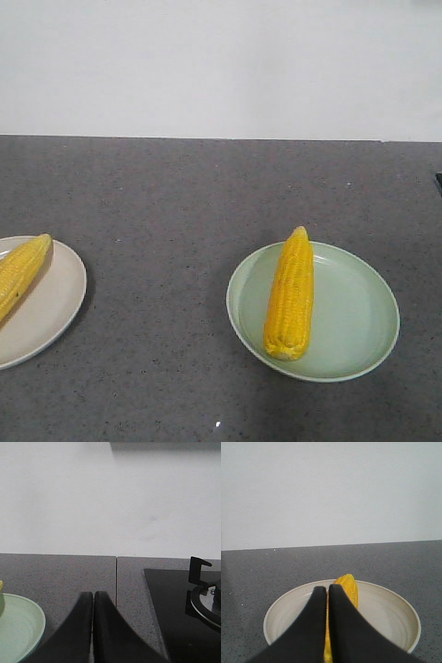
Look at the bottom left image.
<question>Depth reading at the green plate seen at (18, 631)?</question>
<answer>It's roughly 30.8 cm from the lens.</answer>
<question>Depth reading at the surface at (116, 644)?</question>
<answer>It's roughly 7.5 cm from the lens.</answer>
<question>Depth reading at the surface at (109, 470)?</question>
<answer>It's roughly 59.0 cm from the lens.</answer>
